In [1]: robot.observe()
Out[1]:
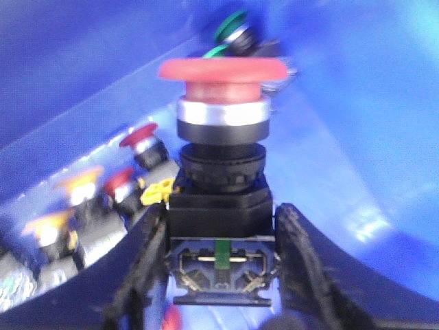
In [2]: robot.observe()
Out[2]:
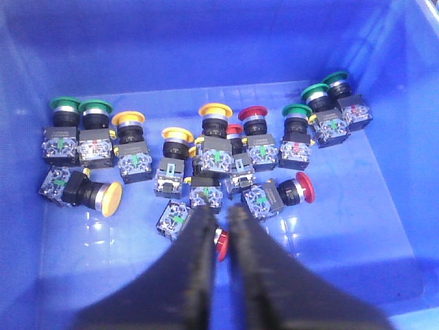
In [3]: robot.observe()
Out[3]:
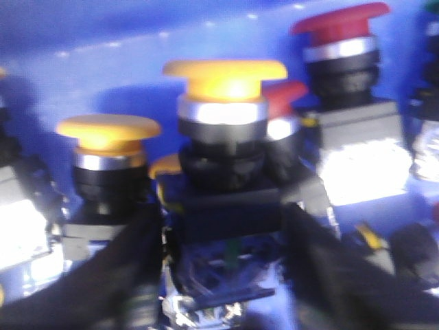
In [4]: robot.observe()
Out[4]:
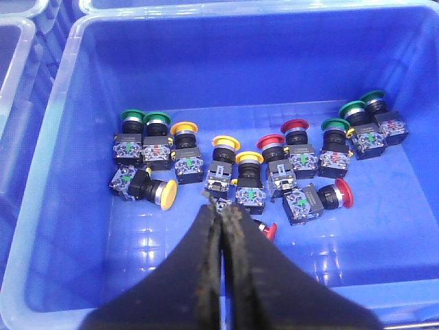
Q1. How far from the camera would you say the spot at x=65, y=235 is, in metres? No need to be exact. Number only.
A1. 0.29

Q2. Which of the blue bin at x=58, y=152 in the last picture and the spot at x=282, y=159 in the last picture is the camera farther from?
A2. spot at x=282, y=159 in the last picture

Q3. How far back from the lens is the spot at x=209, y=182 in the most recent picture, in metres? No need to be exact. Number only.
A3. 0.41

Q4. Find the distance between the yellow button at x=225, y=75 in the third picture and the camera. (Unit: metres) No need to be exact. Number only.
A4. 0.09

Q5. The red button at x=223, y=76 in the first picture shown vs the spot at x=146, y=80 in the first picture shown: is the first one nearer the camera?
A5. Yes.

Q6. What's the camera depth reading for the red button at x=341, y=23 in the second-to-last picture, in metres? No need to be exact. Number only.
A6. 0.13

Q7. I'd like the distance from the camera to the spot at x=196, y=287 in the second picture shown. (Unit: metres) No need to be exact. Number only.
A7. 0.07

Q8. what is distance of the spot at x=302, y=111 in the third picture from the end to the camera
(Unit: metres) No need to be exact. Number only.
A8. 0.42

